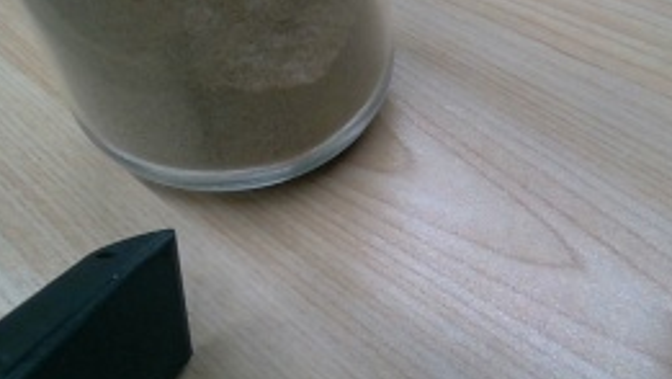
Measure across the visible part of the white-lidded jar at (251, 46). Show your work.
True size ≈ 8.2 cm
Opposite edges: (47, 46), (390, 46)
Size in the image = 390 − 47 = 343 px
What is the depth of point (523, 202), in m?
0.152
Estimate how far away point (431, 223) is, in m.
0.148
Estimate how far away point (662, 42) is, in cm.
19.3
